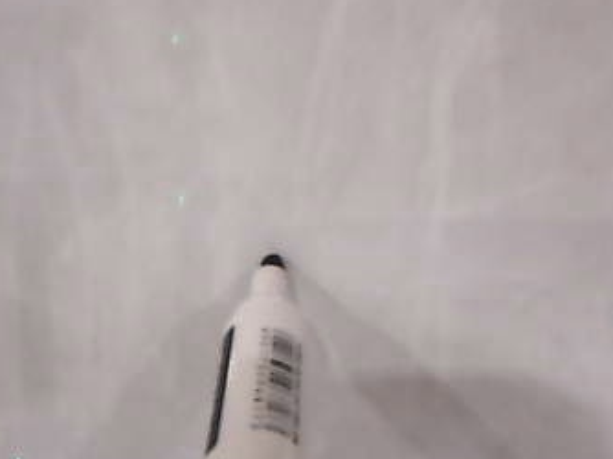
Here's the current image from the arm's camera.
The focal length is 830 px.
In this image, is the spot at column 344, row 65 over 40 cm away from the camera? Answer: no
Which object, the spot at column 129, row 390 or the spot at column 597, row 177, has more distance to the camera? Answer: The spot at column 129, row 390, by depth.
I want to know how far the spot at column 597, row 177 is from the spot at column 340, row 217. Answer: About 5 cm, straight-line.
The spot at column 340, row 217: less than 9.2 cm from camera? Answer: no
